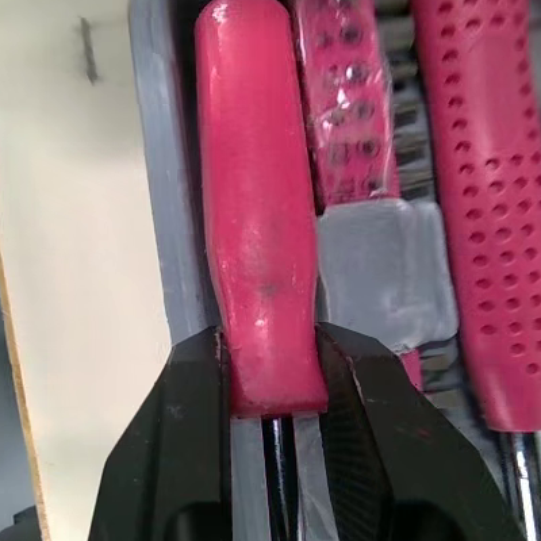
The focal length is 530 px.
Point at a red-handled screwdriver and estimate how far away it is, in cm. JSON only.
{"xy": [254, 245], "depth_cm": 9.4}
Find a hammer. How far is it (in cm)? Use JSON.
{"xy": [490, 217], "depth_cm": 10.7}
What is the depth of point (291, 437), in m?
0.095
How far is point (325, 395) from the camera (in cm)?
9.1
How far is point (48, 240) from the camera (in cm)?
13.9
